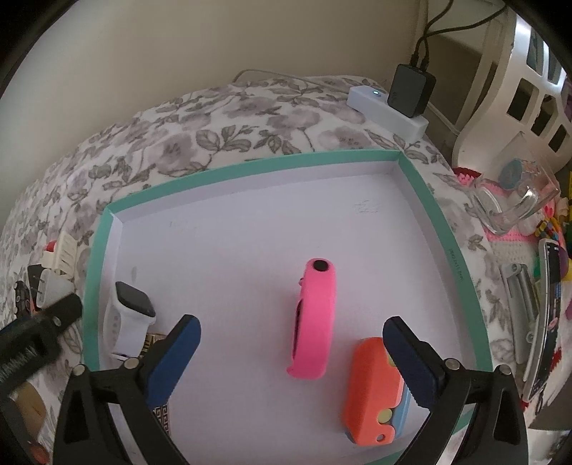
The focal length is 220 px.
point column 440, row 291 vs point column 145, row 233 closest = point column 440, row 291
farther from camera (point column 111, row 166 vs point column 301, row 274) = point column 111, row 166
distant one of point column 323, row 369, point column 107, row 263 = point column 107, row 263
